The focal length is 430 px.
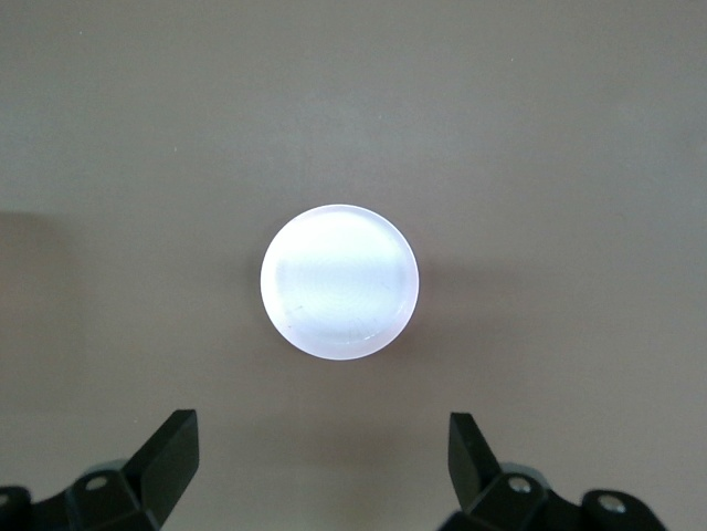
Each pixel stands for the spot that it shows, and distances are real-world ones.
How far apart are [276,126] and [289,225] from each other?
11.5 centimetres

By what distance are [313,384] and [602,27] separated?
53.6cm

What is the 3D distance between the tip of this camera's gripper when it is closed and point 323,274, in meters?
0.358

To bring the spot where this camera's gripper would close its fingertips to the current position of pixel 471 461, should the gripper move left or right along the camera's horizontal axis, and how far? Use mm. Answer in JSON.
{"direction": "right", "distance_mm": 43}

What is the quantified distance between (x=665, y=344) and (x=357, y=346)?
0.385m

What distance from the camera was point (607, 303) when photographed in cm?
52.1

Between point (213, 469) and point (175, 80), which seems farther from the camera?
point (213, 469)

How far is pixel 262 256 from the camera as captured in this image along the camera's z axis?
51.9 cm

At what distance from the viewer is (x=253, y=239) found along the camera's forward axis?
0.515 m

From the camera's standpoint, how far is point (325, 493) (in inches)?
22.25

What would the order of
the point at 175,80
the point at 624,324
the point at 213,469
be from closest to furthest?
the point at 175,80 → the point at 624,324 → the point at 213,469

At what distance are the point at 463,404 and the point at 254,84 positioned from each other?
18.22 inches

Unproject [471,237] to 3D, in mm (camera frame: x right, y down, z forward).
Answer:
(137, -36, 511)

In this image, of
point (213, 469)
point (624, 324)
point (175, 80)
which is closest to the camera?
point (175, 80)

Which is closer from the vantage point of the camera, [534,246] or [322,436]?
[534,246]

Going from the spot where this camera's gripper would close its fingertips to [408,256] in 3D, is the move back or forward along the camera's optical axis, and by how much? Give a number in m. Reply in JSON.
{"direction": "forward", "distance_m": 0.338}

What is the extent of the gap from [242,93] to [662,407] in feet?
2.122

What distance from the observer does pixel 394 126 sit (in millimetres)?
493

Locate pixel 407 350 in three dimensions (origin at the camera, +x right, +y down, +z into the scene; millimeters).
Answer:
(63, 103, 534)

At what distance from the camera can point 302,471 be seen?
0.561m

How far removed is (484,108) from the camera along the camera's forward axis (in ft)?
1.602

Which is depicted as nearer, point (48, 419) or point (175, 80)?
point (175, 80)

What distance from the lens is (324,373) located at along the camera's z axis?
540 mm

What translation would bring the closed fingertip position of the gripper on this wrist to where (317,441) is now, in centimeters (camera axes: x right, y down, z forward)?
(-3.9, 16.7, 39.0)

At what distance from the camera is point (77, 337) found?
537mm

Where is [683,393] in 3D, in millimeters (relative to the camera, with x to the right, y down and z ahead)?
(415, 160, 538)

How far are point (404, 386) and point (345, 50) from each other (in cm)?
40.7
